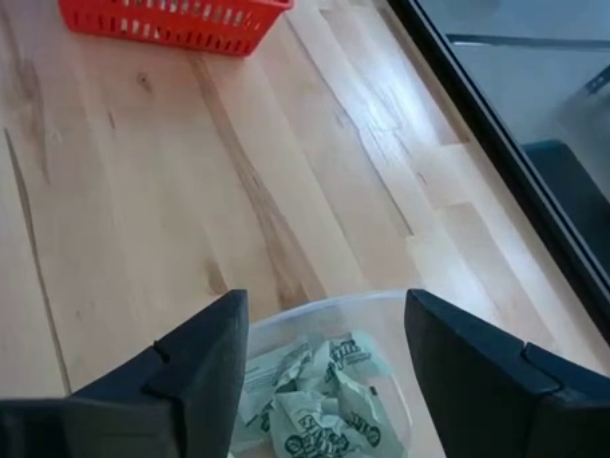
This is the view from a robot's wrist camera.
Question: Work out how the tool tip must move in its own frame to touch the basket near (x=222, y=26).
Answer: Left: 59 mm; up: 87 mm; forward: 224 mm

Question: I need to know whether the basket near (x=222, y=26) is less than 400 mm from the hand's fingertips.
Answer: Yes

